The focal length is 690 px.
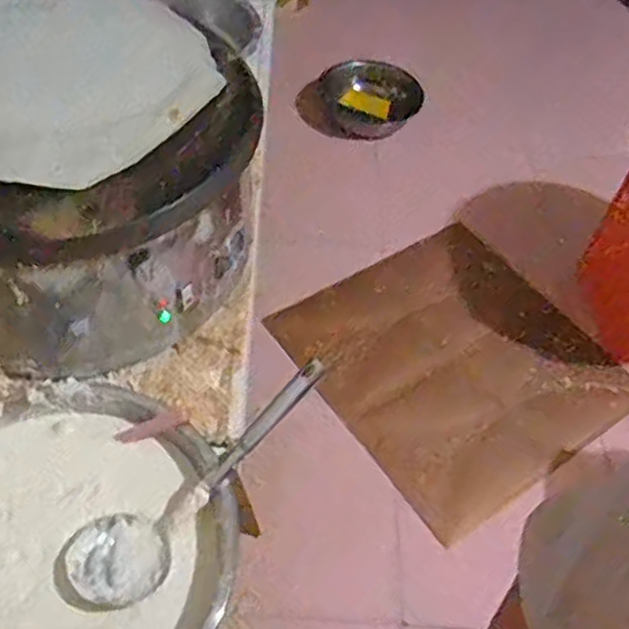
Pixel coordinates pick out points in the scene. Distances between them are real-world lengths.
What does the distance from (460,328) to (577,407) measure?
34.6 cm

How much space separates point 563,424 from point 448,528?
1.314ft

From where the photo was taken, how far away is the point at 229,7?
57.68 inches

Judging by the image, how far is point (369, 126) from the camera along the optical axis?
7.614 feet

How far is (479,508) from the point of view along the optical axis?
5.332 ft

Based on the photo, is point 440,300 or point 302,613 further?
point 440,300

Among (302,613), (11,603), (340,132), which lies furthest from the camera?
(340,132)

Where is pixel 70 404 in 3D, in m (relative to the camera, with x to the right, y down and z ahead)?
(-0.300, 0.110, 0.838)

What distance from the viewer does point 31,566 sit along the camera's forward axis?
2.467ft

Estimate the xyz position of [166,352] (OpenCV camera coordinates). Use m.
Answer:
(-0.221, 0.057, 1.025)

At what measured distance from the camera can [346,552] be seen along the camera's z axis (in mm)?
1454

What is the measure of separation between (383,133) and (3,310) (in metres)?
1.70

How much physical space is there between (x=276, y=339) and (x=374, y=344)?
266 mm

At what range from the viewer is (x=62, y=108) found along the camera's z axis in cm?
91.8

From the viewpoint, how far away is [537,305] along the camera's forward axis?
6.106 feet

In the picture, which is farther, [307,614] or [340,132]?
[340,132]

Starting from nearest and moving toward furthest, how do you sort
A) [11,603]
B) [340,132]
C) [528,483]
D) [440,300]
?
[11,603] → [528,483] → [440,300] → [340,132]

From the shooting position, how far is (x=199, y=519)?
775mm

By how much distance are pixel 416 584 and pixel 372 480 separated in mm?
229

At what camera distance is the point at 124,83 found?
954 millimetres

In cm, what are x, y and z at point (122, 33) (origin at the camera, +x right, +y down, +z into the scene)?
(-27.7, -40.6, 98.5)

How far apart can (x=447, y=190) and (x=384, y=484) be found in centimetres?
134.8

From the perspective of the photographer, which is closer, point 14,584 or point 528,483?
point 14,584
